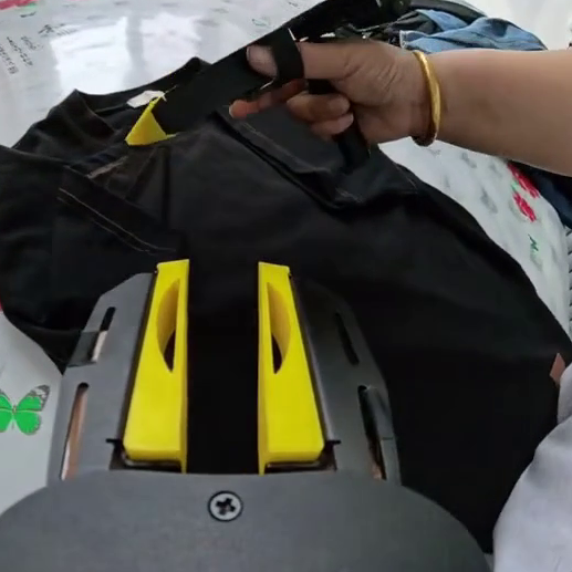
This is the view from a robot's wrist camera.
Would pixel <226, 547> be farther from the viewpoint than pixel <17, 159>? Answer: no
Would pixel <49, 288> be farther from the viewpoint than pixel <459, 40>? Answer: no
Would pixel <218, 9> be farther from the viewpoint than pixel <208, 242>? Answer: yes
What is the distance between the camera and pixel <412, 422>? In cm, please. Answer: 32.1
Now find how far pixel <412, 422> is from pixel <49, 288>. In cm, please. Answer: 39.4
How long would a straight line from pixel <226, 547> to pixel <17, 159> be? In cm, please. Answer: 40.6
